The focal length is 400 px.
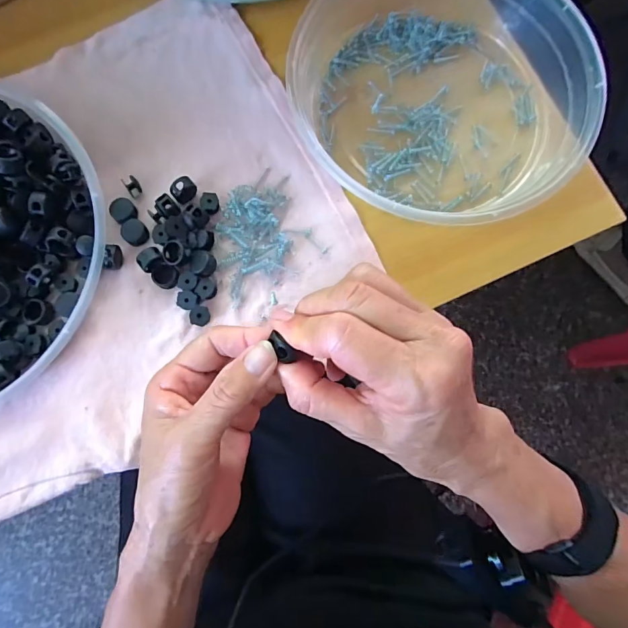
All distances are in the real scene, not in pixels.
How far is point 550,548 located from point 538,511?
0.033 metres

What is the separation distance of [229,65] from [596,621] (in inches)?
17.49

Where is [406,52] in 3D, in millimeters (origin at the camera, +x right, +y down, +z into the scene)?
(68, -197, 317)

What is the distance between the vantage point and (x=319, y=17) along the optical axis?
28.4 centimetres

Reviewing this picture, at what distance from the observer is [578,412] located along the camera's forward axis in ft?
2.740

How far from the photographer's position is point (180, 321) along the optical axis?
0.271 metres

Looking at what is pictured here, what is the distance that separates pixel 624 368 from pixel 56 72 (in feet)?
3.369

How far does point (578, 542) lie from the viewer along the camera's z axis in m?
0.229

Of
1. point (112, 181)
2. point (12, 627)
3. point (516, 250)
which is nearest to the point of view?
point (112, 181)

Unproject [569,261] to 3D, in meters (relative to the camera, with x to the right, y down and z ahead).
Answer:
(0.522, -0.108, 0.885)

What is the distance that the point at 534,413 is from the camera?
2.725ft

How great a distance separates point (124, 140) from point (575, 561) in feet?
1.276

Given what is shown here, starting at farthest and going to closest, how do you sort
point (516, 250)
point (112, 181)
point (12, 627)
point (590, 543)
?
point (12, 627), point (516, 250), point (112, 181), point (590, 543)

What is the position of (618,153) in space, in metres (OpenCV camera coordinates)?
(0.639, -0.338, 0.919)

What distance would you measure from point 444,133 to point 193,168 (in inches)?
7.28

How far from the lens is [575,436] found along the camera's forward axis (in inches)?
32.47

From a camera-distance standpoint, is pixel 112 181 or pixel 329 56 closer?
pixel 112 181

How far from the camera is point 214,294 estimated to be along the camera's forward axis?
0.897ft

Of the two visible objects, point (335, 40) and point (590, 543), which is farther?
point (335, 40)

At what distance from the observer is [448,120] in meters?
0.310

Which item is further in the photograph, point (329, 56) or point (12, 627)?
point (12, 627)

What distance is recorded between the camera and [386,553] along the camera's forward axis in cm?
33.1

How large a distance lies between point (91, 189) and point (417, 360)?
0.225 metres
